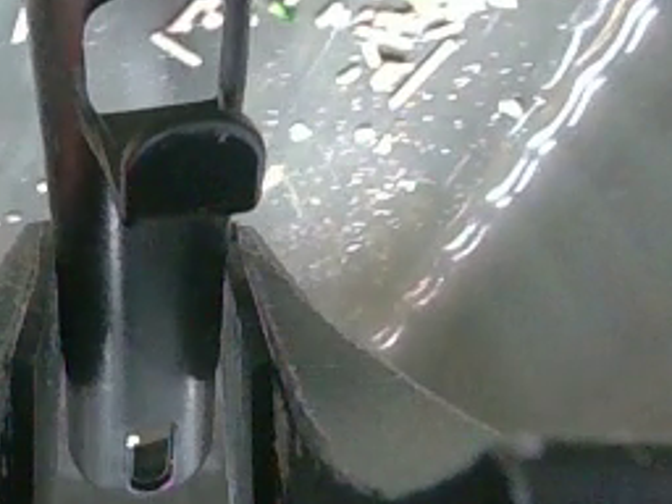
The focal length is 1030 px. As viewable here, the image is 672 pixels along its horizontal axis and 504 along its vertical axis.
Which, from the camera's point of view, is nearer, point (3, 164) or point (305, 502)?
point (305, 502)

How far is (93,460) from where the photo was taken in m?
0.136

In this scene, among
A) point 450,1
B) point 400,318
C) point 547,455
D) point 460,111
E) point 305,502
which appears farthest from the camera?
point 400,318

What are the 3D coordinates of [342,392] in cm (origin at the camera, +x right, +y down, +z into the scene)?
(0.0, 1.2, 9.2)

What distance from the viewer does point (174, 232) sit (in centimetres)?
11.9

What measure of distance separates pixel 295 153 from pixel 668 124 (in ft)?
0.227

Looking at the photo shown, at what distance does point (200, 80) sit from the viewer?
0.327ft

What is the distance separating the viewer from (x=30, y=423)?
95 mm

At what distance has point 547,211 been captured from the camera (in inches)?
8.85

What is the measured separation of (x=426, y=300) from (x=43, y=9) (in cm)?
16.4

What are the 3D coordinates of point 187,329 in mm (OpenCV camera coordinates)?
(-18, 9, 127)

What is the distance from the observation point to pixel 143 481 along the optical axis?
0.138 metres

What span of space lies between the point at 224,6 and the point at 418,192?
13.3 centimetres

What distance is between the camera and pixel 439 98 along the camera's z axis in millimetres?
205

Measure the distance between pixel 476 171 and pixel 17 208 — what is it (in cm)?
9.6

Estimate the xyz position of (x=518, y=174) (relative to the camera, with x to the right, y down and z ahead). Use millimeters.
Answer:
(38, -17, 226)

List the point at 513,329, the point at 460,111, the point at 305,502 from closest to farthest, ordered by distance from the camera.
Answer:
the point at 305,502
the point at 460,111
the point at 513,329

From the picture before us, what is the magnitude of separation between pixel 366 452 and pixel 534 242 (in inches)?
6.17

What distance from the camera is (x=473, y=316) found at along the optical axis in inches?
9.53

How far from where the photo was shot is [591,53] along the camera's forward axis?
205mm

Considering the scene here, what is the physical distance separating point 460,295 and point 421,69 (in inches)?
2.57

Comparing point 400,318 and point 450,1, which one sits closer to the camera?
point 450,1
